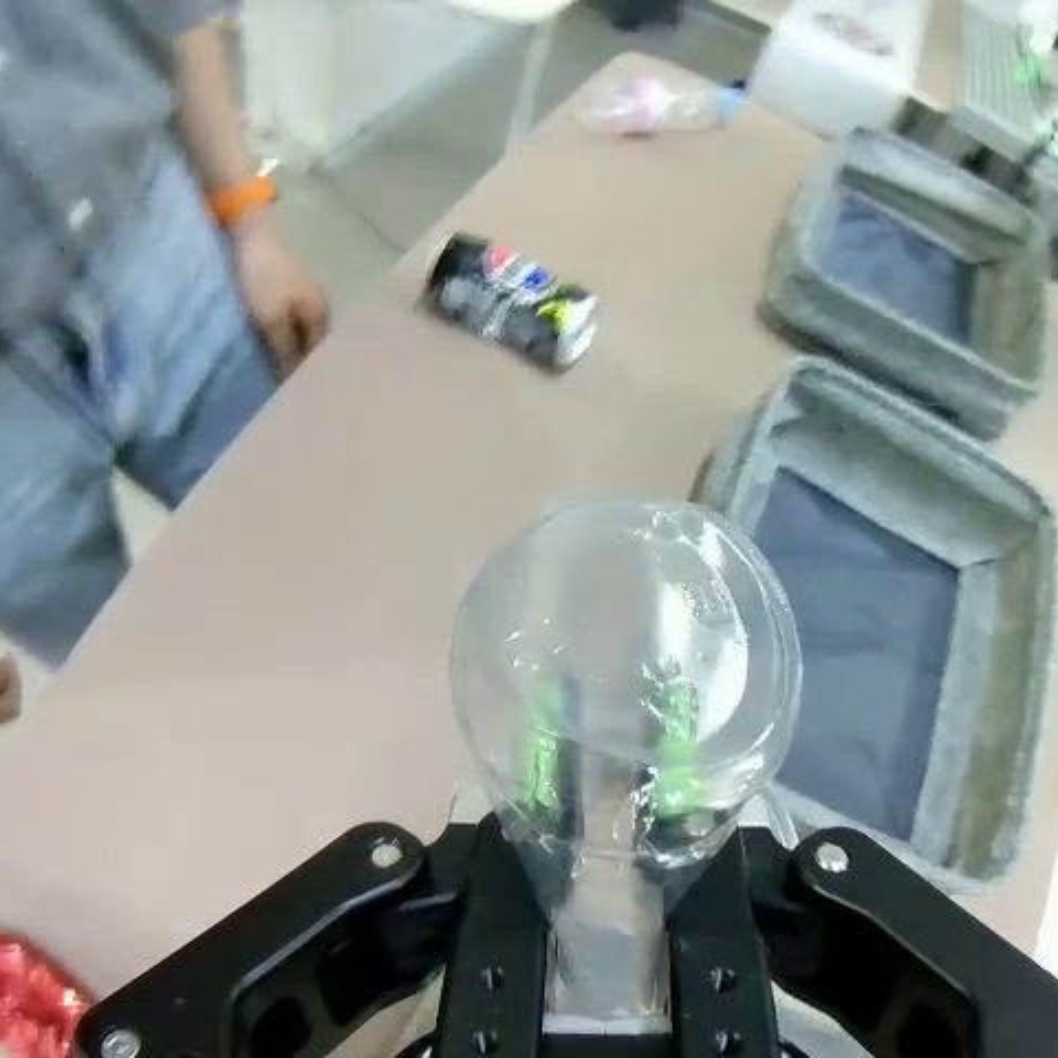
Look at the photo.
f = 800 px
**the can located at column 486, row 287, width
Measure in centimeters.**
About 6.0 centimeters, judging by the image.

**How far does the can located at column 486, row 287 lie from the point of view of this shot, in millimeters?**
Close to 506 millimeters.

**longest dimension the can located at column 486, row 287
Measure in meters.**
I'd guess 0.117 meters.

